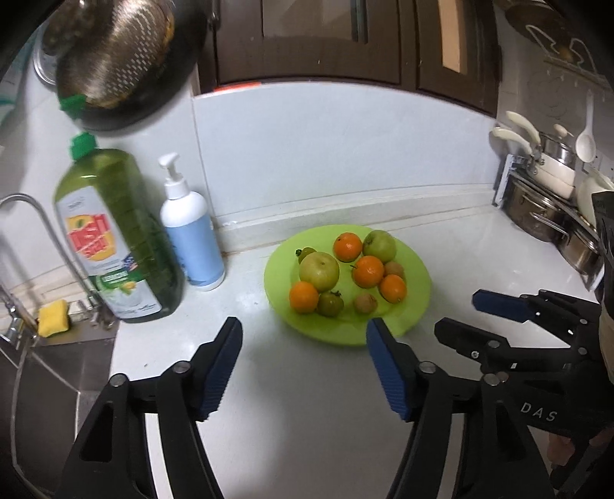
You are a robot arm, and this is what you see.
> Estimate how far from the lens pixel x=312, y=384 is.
That's 21 cm.
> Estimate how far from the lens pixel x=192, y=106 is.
That's 23 cm.
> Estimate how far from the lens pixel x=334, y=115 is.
That's 30 cm.
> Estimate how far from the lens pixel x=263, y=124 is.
That's 28 cm.
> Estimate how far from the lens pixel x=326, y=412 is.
That's 19 cm.
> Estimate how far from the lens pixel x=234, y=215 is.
That's 35 cm.
